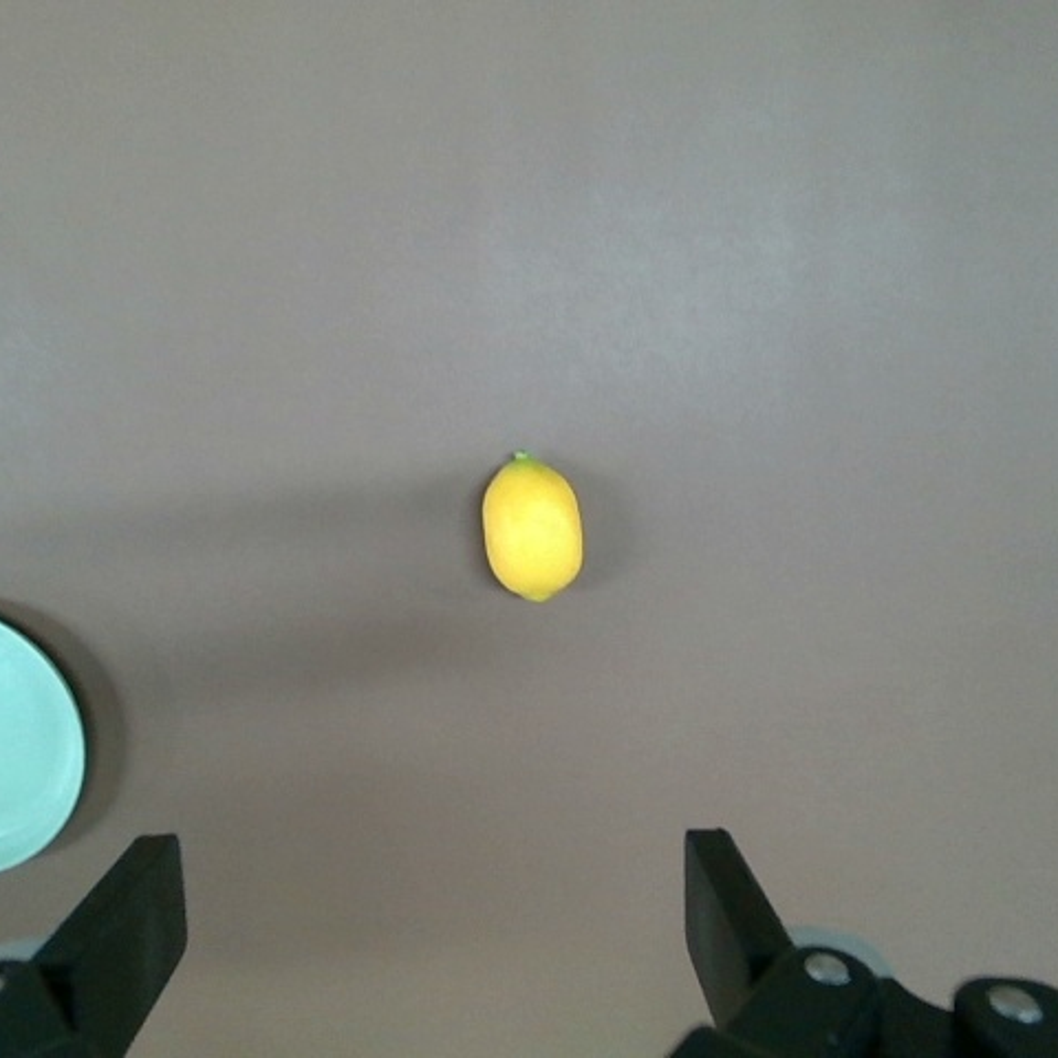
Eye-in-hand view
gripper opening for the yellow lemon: 57 millimetres.
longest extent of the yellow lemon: 92 millimetres.
